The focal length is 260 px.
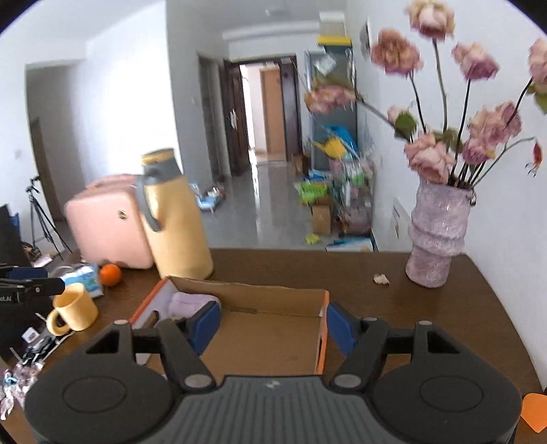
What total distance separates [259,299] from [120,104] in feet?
10.284

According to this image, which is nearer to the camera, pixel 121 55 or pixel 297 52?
pixel 121 55

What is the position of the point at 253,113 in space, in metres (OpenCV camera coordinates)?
(-0.397, -2.529, 4.437)

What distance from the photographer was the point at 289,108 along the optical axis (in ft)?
13.391

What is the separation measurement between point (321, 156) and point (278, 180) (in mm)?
1105

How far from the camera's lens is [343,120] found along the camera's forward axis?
259.4cm

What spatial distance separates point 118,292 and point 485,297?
913 millimetres

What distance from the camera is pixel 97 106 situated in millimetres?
2310

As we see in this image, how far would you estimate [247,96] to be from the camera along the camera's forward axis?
4.252 m

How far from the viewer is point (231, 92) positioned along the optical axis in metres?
3.697

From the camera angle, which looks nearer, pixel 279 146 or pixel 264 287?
pixel 264 287

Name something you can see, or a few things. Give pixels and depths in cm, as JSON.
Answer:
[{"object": "yellow mug", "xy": [74, 311], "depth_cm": 42.4}, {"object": "box", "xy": [274, 295], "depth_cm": 47.0}]

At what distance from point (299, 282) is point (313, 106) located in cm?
37.4

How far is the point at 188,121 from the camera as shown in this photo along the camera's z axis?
272.0 centimetres

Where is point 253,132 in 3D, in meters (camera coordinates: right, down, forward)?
(-0.402, -2.199, 4.614)

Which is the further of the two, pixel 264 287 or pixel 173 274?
pixel 173 274

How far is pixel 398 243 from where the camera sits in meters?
1.320

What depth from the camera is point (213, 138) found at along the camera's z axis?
11.623ft
